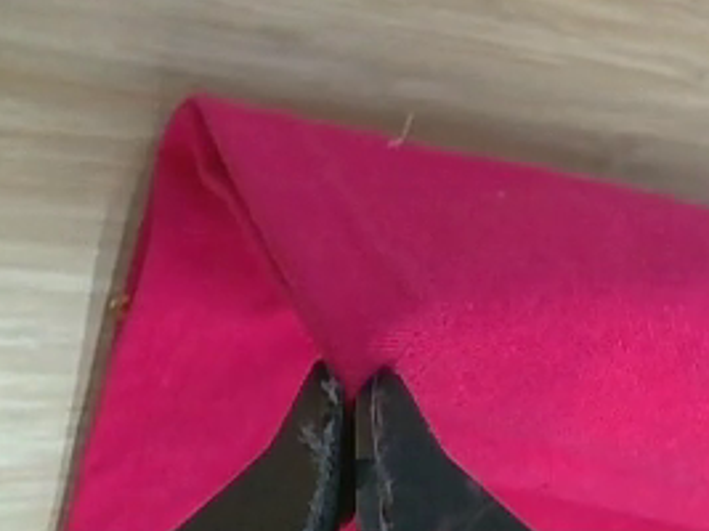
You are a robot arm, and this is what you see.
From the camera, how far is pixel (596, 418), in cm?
About 25.9 cm from the camera.
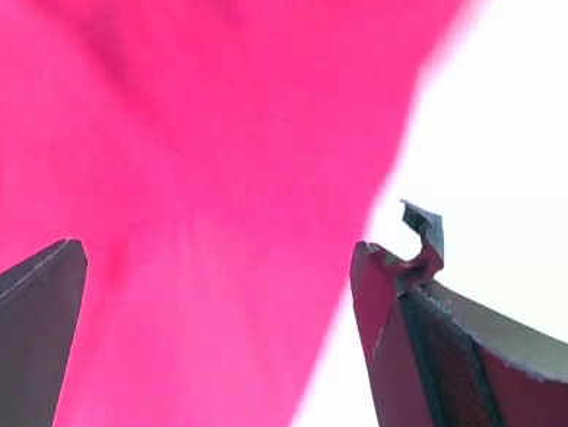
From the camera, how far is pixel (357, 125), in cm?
About 25.5 cm from the camera.
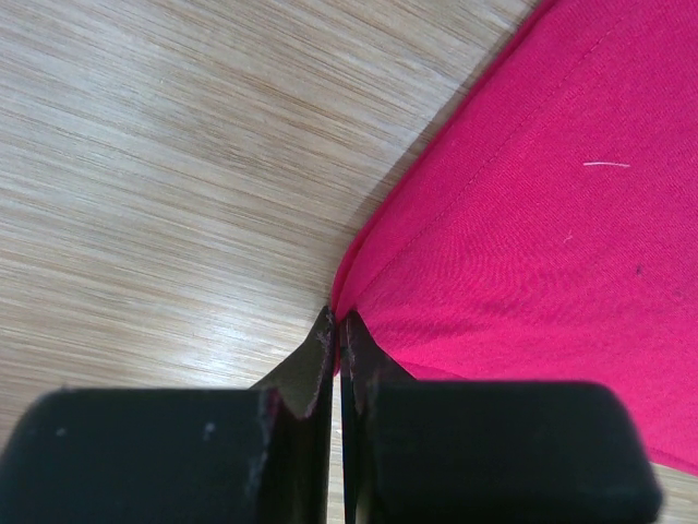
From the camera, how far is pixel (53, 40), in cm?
About 9.4 cm from the camera.
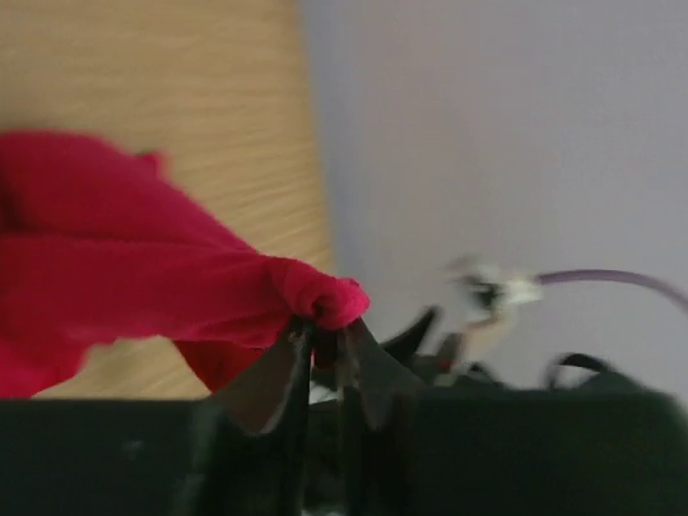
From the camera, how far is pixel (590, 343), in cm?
About 71.1 cm from the camera.
